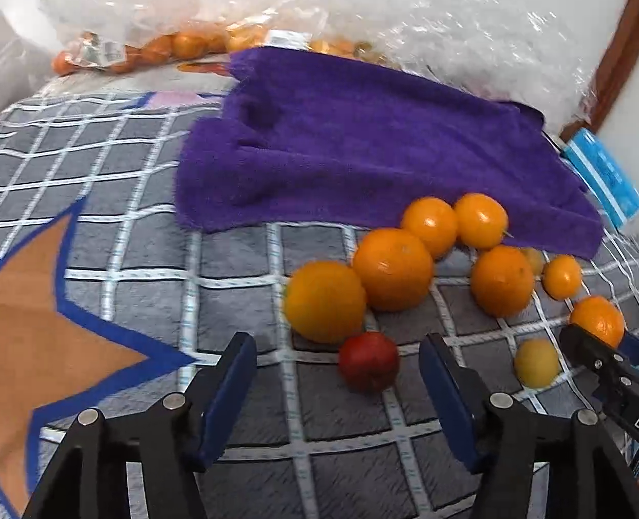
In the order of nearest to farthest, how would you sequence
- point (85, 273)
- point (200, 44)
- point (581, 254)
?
point (85, 273), point (581, 254), point (200, 44)

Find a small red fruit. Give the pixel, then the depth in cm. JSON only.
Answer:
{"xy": [369, 361], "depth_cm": 11.1}

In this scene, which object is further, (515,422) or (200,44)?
(200,44)

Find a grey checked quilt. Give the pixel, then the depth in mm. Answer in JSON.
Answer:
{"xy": [113, 168], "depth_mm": 169}

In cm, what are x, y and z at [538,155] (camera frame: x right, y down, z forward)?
(24.6, -11.8, 28.1)

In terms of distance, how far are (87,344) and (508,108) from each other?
1.529 feet

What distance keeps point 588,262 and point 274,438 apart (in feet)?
0.998

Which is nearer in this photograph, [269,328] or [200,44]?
[269,328]

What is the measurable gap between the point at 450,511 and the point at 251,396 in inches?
3.65

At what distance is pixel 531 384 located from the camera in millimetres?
127

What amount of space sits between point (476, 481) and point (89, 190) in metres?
0.256

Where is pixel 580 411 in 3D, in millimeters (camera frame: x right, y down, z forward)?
(71, 42, 56)

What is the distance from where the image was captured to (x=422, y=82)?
29.9 centimetres

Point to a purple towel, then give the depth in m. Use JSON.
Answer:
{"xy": [374, 147], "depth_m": 0.233}

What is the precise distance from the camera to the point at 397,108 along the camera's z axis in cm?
29.4

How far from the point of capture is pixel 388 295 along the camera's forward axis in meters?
0.137

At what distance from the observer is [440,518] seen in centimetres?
8.5

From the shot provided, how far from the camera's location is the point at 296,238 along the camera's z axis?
0.165 meters

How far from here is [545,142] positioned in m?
0.280

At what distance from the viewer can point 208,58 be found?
314 millimetres
